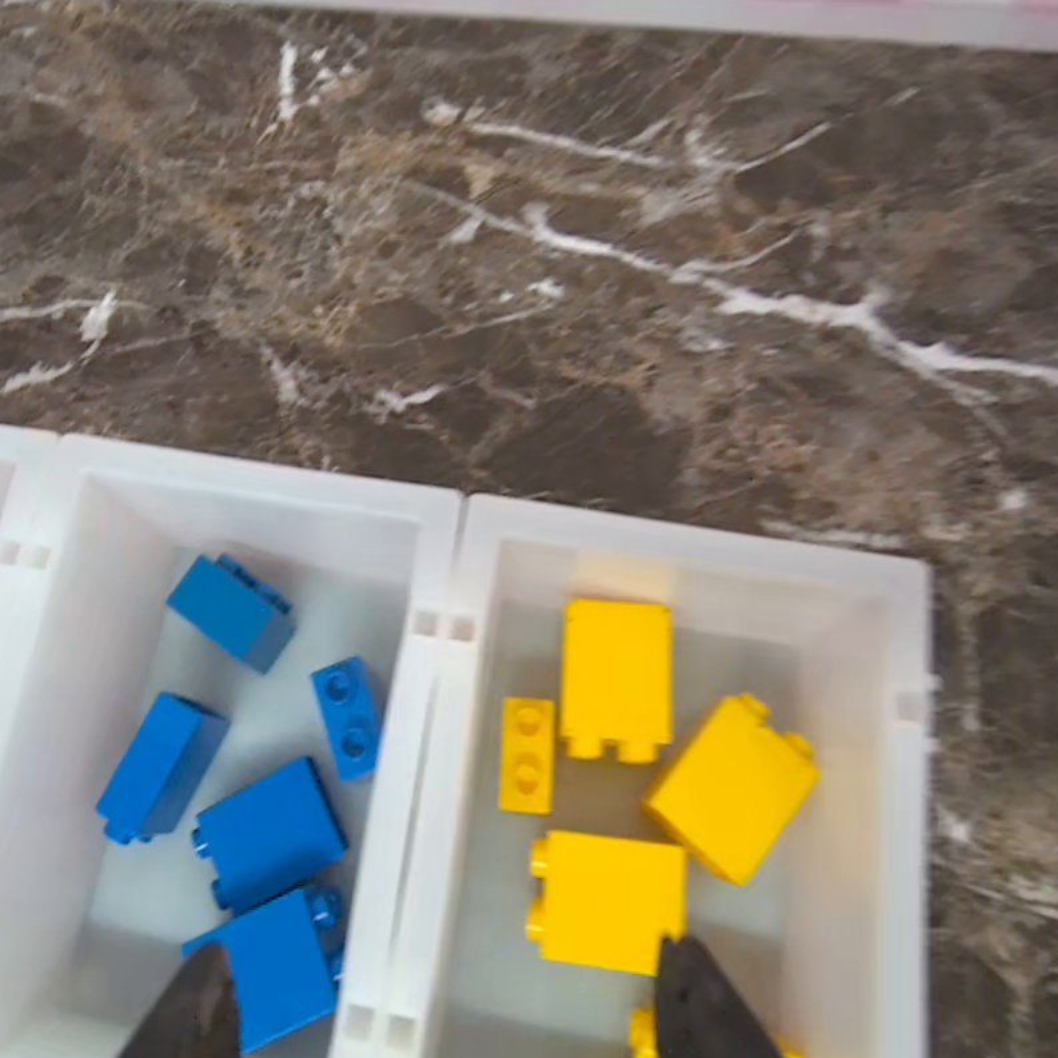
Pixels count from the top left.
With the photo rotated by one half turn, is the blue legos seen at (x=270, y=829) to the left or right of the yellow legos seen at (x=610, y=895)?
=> Right.
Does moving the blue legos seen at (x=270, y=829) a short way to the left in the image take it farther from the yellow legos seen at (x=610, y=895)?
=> Yes.
